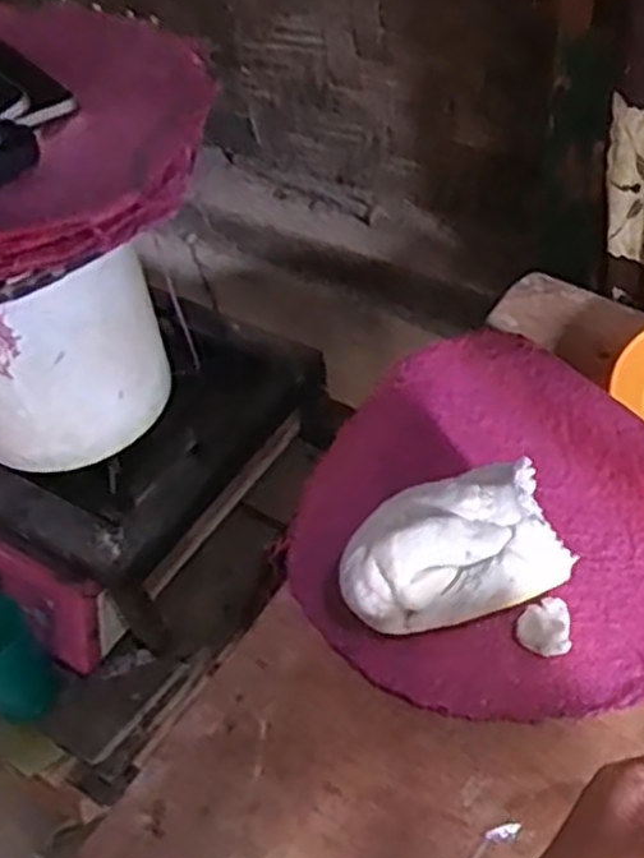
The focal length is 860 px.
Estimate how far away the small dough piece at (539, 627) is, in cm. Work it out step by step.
Edge pixels: (546, 596), (546, 658)
Real size ≈ 4.2 cm
Size in the image = 658 - 596 = 62 px
Depth = focal length × real size / size in the image = 860 × 4.2 / 62 = 58.3 cm
